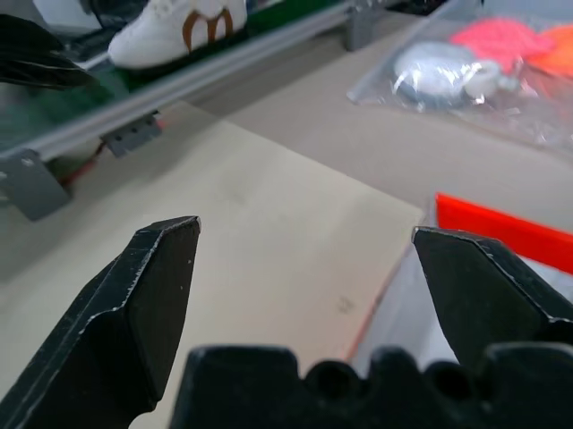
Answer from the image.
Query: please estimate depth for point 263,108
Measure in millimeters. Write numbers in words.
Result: four hundred twenty millimetres
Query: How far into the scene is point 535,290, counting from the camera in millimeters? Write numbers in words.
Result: sixty-three millimetres
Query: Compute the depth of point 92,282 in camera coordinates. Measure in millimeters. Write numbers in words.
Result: sixty-three millimetres
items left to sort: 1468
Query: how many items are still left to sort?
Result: 1468 items
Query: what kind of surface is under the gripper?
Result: it's a pale, flat, tabletop-like surface.
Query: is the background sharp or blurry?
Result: pretty blurry
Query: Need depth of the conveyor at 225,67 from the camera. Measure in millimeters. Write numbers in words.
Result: three hundred seventy-eight millimetres
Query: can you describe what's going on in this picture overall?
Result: a dark two-fingered gripper is open over a pale surface with a cream-colored flat sheet or board on it. behind it there's a raised green strip with a metal rail and a white shoe on top. off to the right there's a clear plastic bag with some colorful things inside, plus a bright red-orange strip.
